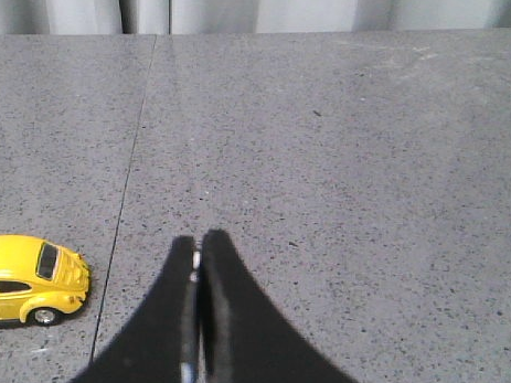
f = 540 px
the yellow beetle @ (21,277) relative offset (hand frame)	10 cm left, then 12 cm down, then 16 cm forward
